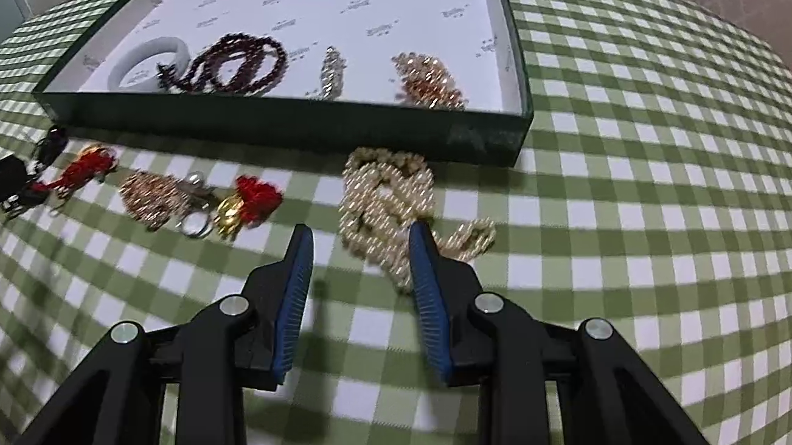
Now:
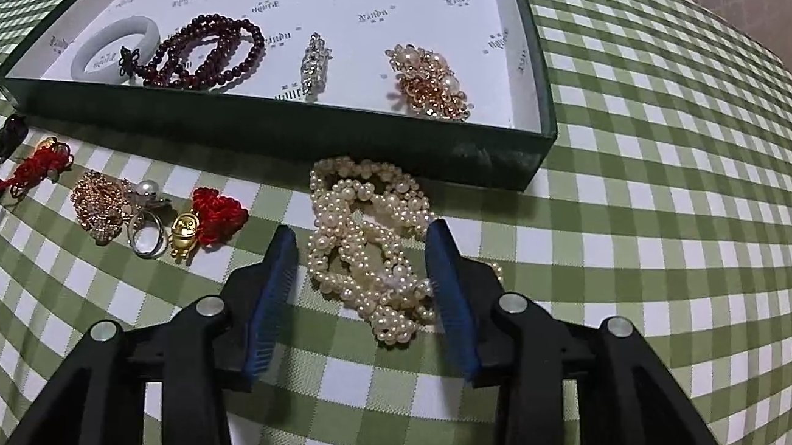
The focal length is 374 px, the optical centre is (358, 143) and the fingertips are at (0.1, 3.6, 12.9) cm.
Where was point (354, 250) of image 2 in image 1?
[376, 214]
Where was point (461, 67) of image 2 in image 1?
[457, 68]
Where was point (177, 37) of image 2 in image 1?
[208, 54]
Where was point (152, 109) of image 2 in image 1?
[191, 114]
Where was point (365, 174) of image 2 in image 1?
[383, 160]
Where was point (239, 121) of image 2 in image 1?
[269, 122]
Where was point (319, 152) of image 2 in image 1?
[341, 143]
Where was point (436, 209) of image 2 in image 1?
[440, 184]
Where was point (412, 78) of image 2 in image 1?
[415, 79]
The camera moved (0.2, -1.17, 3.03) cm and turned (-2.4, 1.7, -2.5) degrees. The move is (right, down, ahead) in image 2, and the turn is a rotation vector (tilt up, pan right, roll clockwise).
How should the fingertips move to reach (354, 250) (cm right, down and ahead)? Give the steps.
Match in image 1: (376, 214)
Lens distortion: small
Corrected for the turn = (376, 214) rotated by (2.4, -1.7, 2.5) degrees = (362, 198)
Parallax in y = 198 − 250 = -52 px
Pixels from centre = 198 − 143 = 55 px
Depth = (focal length × move down − pixels from centre × move ahead) / parallax = (374 × (-1.17) − 55 × 3.03) / (-52) = (-437.58 − 166.65) / (-52) = -604.23 / (-52) = 11.6 cm
Right of the camera = (x − centre x) × depth / focal length = (354 − 358) × 11.6 / 374 = -0.1 cm
Down from the camera = (y − centre y) × depth / focal length = (250 − 143) × 11.6 / 374 = 3.3 cm
From the fingertips = (right, down, depth) − fingertips = (-0.1, 3.3, 11.6) − (0.1, 3.6, 12.9) = (-0.2, -0.3, -1.3) cm
If I closed now, would that point be between the fingertips? yes
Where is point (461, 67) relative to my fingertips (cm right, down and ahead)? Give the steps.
Match in image 1: (457, 68)
Lens distortion: small
Corrected for the turn = (457, 68) rotated by (2.4, -1.7, 2.5) degrees = (450, 56)
Parallax in x = 450 − 461 = -11 px
Pixels from centre = 450 − 358 = 92 px
Depth = (focal length × move right − pixels from centre × move ahead) / parallax = (374 × 0.2 − 92 × 3.03) / (-11) = (74.8 − 278.76) / (-11) = -203.96 / (-11) = 18.5 cm
Right of the camera ≈ 5.3 cm
Down from the camera ≈ -3.9 cm
From the fingertips = (right, down, depth) − fingertips = (5.3, -3.9, 18.5) − (0.1, 3.6, 12.9) = (5.2, -7.5, 5.6) cm
If I closed now, would that point be between the fingertips? no
